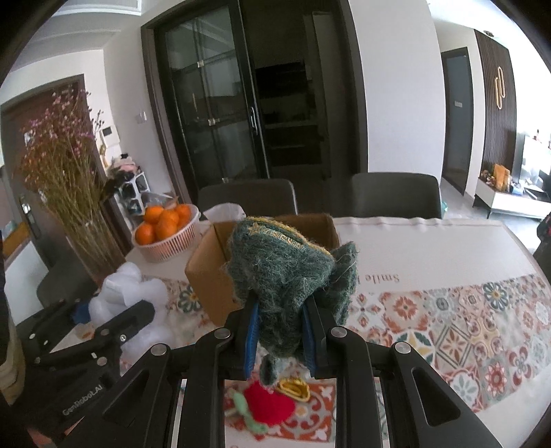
In camera coordinates, point x=187, y=111 has a depth of 5 feet.
Looking at point x=154, y=192 and point x=209, y=95, the camera sits closer to point x=209, y=95.
The estimated depth of point x=359, y=109 from the camera is 4 feet.
Measured from the camera, point x=145, y=181 is 5 feet away.
Ranking point x=325, y=354 and point x=240, y=277 by depth, the farther comes out as point x=240, y=277.
